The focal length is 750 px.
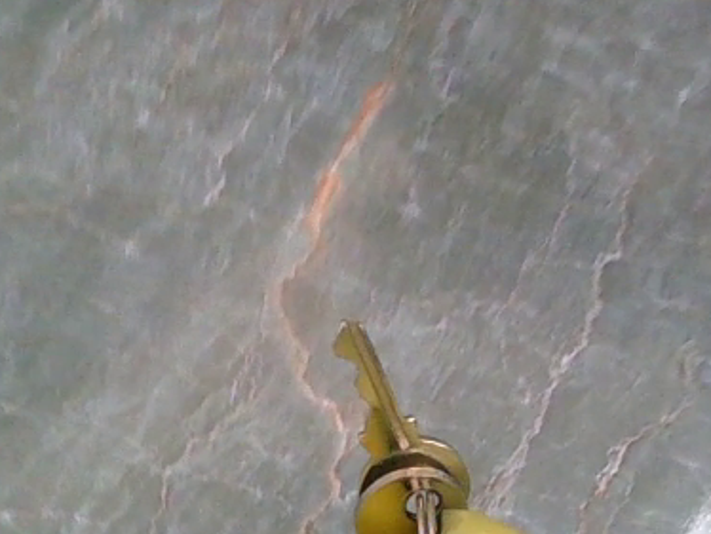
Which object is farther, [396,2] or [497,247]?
[396,2]

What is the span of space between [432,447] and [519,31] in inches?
6.90

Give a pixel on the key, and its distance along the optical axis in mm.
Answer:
[390, 428], 109 mm

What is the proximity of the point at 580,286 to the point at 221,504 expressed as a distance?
0.379 feet

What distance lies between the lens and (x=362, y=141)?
224mm

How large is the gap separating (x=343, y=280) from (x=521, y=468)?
71 mm

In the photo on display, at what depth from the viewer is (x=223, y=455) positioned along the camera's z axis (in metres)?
0.20

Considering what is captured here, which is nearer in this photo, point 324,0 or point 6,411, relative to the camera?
point 6,411

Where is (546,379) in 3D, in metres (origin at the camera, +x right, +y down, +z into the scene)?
(0.053, 0.031, 0.205)

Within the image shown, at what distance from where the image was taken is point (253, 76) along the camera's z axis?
0.752 feet

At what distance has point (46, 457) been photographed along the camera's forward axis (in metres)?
0.19

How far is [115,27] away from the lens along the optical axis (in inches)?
9.13

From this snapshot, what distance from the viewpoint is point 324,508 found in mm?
192

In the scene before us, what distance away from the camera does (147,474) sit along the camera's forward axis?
7.59 inches

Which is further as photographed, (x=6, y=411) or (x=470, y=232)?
(x=470, y=232)

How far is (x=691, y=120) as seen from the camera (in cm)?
23.2

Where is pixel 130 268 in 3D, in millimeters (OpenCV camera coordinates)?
(-61, 1, 209)

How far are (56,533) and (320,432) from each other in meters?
0.07
